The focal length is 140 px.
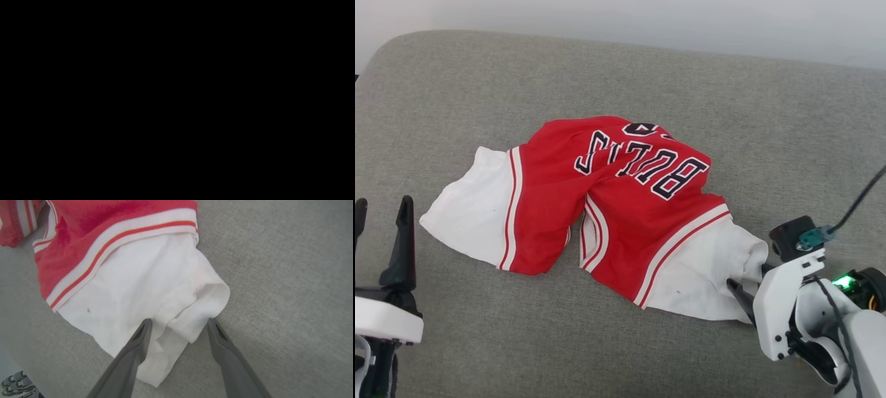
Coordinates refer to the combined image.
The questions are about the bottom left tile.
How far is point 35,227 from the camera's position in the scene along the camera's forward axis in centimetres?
16.3

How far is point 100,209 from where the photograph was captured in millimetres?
104

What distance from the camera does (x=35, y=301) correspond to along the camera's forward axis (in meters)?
0.151

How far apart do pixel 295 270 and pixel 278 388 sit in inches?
3.57

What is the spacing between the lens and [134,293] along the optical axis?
104mm

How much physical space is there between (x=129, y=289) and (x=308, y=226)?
0.158 metres

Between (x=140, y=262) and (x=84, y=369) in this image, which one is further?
(x=84, y=369)

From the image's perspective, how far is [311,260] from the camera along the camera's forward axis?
10.6 cm

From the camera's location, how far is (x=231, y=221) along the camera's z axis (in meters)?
0.122

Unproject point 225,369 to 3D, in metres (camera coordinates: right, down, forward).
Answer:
(0.027, 0.038, 0.073)

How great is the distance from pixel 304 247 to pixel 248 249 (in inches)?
1.75

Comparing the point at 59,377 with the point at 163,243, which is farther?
the point at 59,377

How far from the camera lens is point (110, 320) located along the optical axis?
0.115 meters

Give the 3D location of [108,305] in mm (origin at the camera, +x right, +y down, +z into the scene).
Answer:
(-56, 6, 114)

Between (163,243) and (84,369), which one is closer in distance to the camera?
(163,243)

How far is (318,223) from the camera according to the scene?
11.1 centimetres

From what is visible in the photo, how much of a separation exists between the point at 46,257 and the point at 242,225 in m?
0.185
